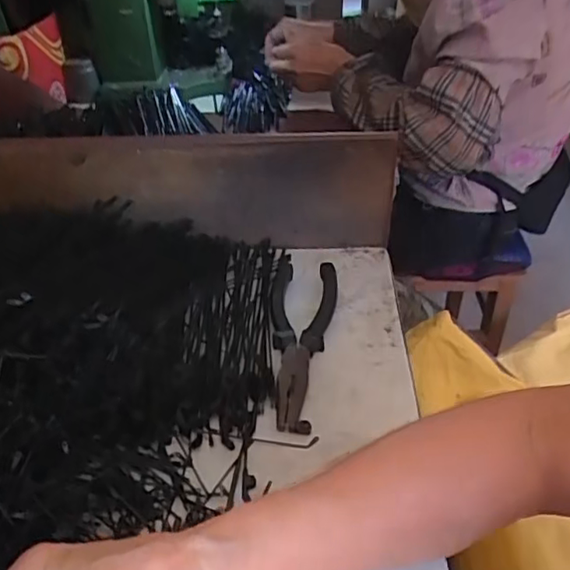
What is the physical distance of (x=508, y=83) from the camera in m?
0.752

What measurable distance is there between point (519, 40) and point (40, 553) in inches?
29.30

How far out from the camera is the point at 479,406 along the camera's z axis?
0.338m

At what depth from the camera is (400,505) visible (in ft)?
0.939

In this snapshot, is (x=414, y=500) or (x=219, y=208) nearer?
(x=414, y=500)

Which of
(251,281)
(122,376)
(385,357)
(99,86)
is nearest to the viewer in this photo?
(122,376)

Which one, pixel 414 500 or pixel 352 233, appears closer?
pixel 414 500

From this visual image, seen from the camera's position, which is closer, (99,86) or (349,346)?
(349,346)

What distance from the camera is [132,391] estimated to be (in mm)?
400

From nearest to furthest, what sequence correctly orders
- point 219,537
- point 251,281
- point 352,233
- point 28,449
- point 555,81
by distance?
point 219,537 < point 28,449 < point 251,281 < point 352,233 < point 555,81

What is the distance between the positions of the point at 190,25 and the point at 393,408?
2.695ft

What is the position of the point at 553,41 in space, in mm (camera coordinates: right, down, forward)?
(350, -317, 769)

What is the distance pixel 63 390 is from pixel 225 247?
24.8cm

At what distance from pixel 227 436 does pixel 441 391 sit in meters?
0.379

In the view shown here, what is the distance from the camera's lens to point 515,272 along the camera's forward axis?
1.039m

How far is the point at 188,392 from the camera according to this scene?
1.380ft

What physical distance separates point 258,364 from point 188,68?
0.721m

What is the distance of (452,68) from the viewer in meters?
0.744

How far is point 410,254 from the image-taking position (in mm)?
993

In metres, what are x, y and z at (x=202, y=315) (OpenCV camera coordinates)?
(-0.071, 0.027, 0.508)

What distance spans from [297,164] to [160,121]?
33.8 centimetres

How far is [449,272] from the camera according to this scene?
102.6cm

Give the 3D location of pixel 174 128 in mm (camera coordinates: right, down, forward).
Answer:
(-152, -216, 815)
